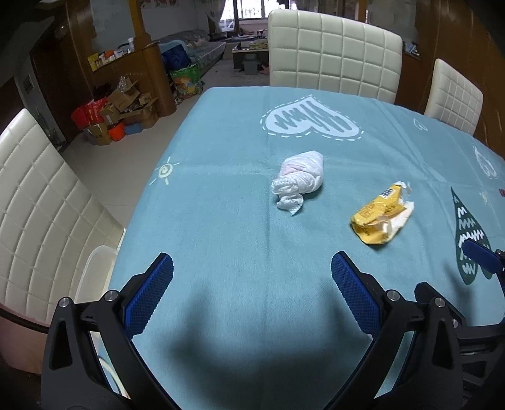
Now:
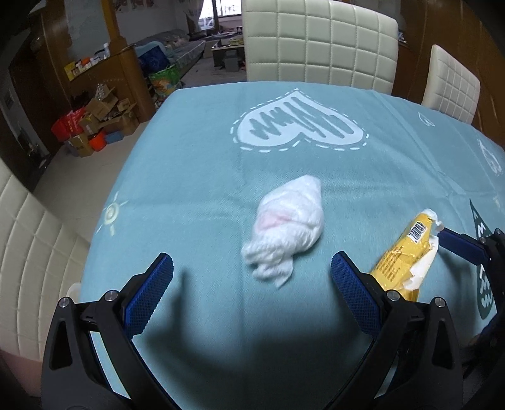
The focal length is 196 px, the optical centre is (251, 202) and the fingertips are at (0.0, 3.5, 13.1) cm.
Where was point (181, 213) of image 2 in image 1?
[225, 170]
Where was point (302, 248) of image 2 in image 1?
[309, 188]
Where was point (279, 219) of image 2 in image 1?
[295, 169]
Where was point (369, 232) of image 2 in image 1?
[356, 191]
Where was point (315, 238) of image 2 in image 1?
[317, 184]
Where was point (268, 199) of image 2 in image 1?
[288, 159]
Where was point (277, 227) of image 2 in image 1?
[293, 173]
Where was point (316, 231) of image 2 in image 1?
[318, 179]
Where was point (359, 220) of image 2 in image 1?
[349, 183]
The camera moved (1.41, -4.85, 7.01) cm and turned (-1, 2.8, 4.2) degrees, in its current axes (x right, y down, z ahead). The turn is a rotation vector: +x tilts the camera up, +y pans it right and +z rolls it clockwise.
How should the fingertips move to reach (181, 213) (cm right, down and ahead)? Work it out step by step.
Match in image 1: (225, 170)
Lens distortion: small
With the camera's turn undone = (225, 170) rotated by (1, -2.8, -4.2) degrees = (213, 169)
Shift in y = 169 - 213 = -44 px
Pixels from centre = 169 - 202 = -33 px
Depth = (focal length · move down - pixels from centre · move ahead) / shift = (196 · (-4.85) - (-33) · 7.01) / (-44) = (-950.6 - (-231.33)) / (-44) = -719.27 / (-44) = 16.3 cm
Right of the camera ≈ -6.2 cm
Down from the camera ≈ 0.9 cm
Offset = (right, down, depth) - fingertips = (-6.2, 0.9, 16.3) - (0.0, 3.5, 13.1) = (-6.2, -2.6, 3.2) cm
If I closed now, would that point be between the fingertips? no
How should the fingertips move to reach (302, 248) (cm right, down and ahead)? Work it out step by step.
Match in image 1: (309, 188)
Lens distortion: small
With the camera's turn undone = (309, 188) rotated by (1, -2.8, -4.2) degrees = (298, 181)
Shift in y = 181 - 248 = -67 px
Pixels from centre = 181 - 202 = -21 px
Depth = (focal length · move down - pixels from centre · move ahead) / shift = (196 · (-4.85) - (-21) · 7.01) / (-67) = (-950.6 - (-147.21)) / (-67) = -803.39 / (-67) = 12.0 cm
Right of the camera = (x - centre x) · depth / focal length = (302 - 251) · 12.0 / 196 = 3.1 cm
Down from the camera = (y - centre y) · depth / focal length = (248 - 202) · 12.0 / 196 = 2.8 cm
Offset = (right, down, depth) - fingertips = (3.1, 2.8, 12.0) - (0.0, 3.5, 13.1) = (3.1, -0.7, -1.1) cm
If I closed now, would that point be between the fingertips? maybe
